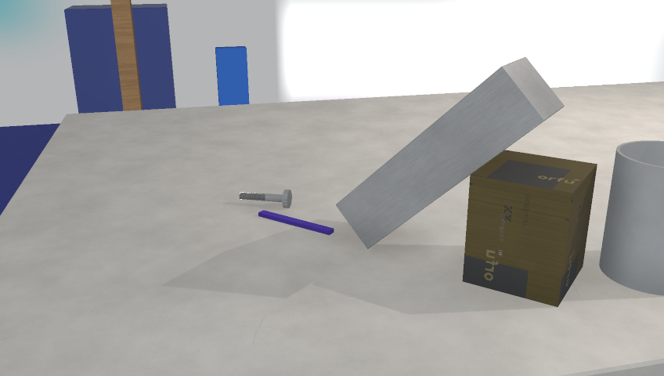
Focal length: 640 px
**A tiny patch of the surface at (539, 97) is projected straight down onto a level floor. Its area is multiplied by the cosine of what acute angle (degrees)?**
46 degrees

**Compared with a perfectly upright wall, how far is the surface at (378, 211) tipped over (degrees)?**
0 degrees

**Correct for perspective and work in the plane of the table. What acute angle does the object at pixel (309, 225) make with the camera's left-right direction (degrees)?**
34 degrees

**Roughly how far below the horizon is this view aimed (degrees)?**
20 degrees

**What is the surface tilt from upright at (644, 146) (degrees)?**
0 degrees

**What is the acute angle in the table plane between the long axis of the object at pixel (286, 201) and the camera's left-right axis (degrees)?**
12 degrees

